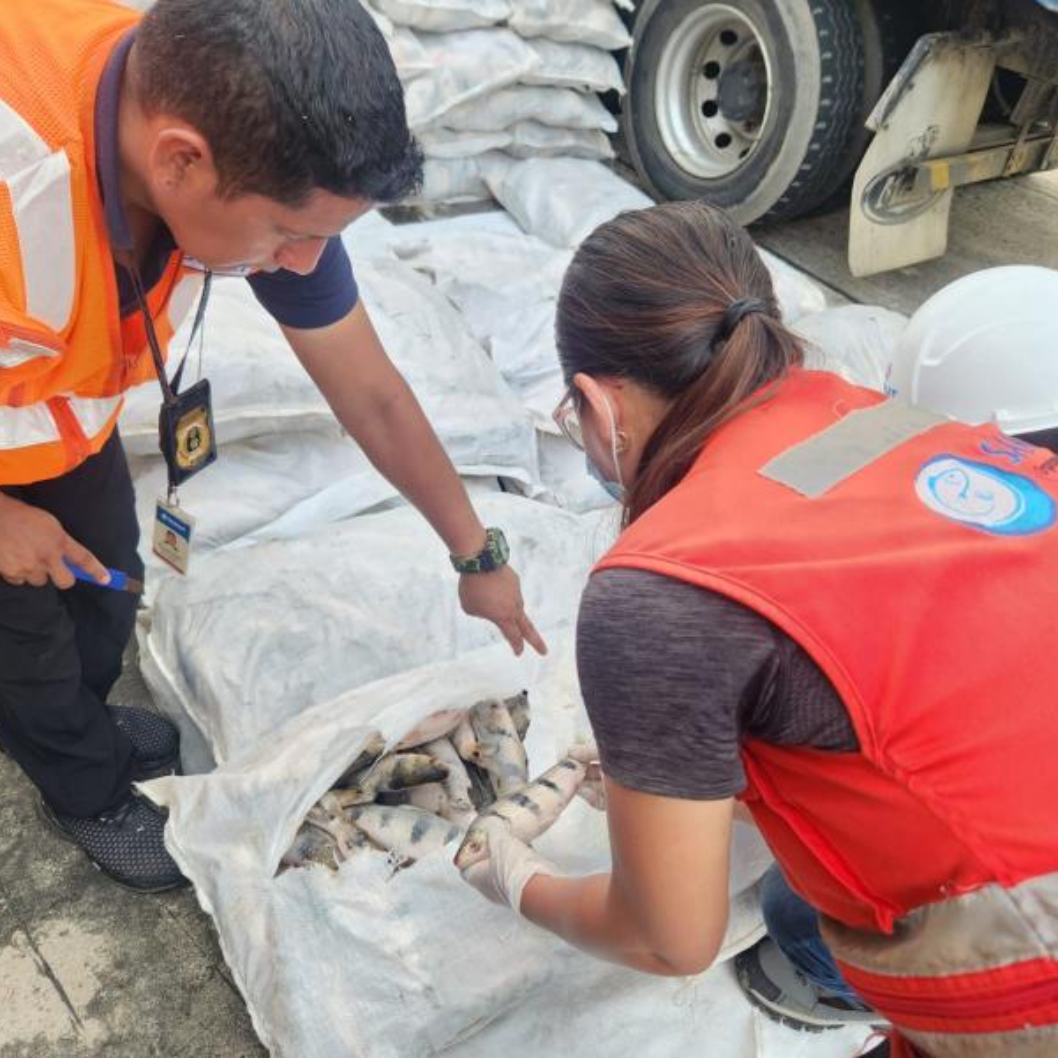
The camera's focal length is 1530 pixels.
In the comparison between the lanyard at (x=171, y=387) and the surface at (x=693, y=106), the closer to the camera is the lanyard at (x=171, y=387).
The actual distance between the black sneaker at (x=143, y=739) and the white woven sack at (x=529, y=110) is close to 200 cm.
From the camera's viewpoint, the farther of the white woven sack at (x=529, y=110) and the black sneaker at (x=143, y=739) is the white woven sack.
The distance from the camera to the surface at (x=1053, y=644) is 145 cm.
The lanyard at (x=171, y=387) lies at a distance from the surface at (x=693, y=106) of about 260 cm.
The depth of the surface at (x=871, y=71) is 379 cm.
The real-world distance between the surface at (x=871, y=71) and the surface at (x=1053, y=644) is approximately 268 cm.
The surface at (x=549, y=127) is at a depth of 388 cm.
